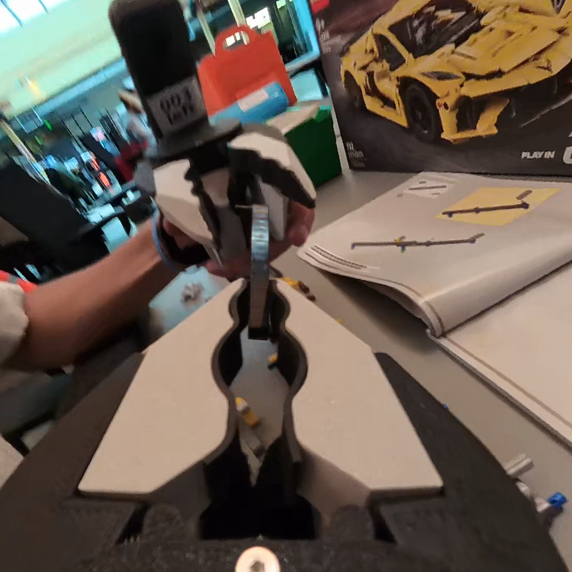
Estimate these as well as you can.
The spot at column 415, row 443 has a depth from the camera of 70 millimetres.
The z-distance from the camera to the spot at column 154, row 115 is 273 millimetres.
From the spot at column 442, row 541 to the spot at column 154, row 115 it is 298 millimetres.
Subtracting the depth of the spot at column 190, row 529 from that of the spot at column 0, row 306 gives 271 millimetres.
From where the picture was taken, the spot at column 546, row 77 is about 342 millimetres away.
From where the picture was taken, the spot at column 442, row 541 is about 54 millimetres away.
